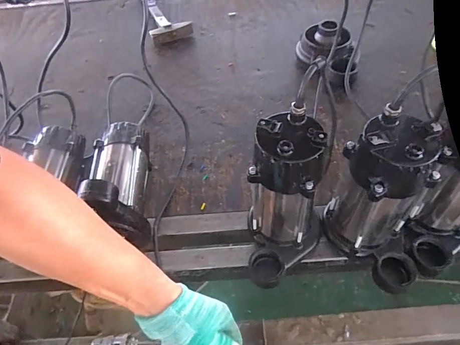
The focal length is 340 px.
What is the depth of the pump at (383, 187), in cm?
47.3
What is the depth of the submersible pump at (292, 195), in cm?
48.5
